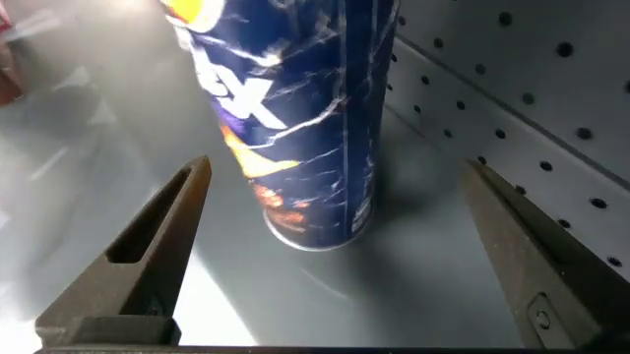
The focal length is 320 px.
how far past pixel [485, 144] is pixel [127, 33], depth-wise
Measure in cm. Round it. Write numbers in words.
twelve centimetres
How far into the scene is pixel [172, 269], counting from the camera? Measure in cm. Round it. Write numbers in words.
nine centimetres
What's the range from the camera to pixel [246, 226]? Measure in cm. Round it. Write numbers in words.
twenty-one centimetres
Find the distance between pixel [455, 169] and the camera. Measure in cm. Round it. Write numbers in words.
twenty-two centimetres
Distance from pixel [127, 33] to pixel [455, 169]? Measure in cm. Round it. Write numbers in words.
thirty-three centimetres
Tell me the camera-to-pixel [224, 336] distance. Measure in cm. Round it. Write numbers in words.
seventeen centimetres
